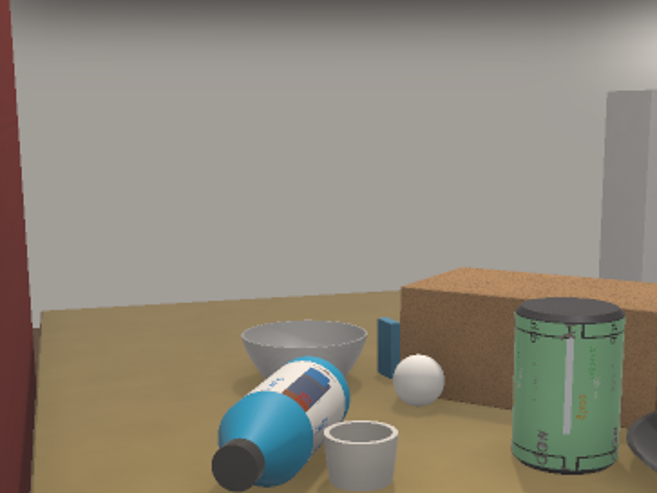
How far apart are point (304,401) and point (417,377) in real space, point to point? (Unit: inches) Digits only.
7
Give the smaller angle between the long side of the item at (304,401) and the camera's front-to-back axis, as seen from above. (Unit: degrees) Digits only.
16
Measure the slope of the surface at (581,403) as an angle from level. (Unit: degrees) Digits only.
90
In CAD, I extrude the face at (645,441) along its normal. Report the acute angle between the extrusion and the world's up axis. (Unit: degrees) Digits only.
35
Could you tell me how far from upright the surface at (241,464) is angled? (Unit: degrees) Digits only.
0
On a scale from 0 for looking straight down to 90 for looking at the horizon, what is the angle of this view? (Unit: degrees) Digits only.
82
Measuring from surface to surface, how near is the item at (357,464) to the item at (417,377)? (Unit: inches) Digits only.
5
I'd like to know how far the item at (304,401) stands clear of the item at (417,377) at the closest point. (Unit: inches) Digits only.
3
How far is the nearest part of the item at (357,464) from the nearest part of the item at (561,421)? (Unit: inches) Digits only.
3
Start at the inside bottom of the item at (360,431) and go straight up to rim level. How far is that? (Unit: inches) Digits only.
1
